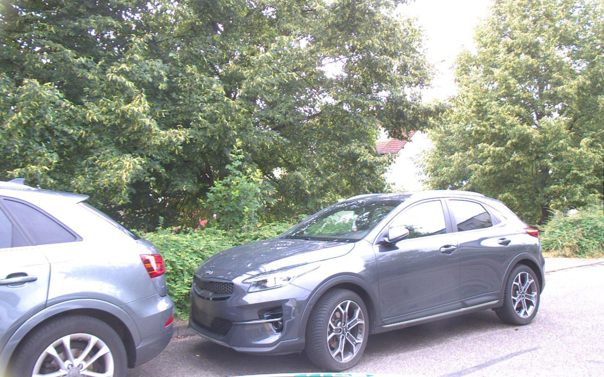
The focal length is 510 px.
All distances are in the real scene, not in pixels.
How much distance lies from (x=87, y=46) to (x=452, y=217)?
6516 mm

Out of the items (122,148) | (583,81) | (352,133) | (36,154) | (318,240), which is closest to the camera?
(318,240)

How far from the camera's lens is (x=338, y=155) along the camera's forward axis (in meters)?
9.75

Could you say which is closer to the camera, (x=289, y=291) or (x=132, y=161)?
(x=289, y=291)

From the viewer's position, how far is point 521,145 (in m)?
15.9

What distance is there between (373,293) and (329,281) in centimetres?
52

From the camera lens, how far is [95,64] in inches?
335

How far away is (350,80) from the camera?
10.1m

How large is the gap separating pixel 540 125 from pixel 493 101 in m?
1.66

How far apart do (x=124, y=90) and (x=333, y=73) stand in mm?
4303

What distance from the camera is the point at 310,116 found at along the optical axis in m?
11.1

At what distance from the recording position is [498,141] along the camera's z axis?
1623 cm

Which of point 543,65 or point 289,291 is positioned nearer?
point 289,291

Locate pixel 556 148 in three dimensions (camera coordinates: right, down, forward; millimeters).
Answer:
(7573, -1059, 15381)

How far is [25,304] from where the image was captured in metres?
3.01

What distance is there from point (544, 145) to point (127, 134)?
13.1 m

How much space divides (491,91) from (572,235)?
670 centimetres

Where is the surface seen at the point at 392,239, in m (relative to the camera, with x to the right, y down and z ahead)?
(0.76, 0.46, 4.53)

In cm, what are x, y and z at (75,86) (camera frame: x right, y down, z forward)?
(-359, -146, 787)

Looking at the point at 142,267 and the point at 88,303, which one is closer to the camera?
the point at 88,303

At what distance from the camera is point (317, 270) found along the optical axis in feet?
13.8

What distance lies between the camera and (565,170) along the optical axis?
56.0 ft

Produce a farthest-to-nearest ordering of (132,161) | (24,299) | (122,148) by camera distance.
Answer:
(122,148) > (132,161) > (24,299)
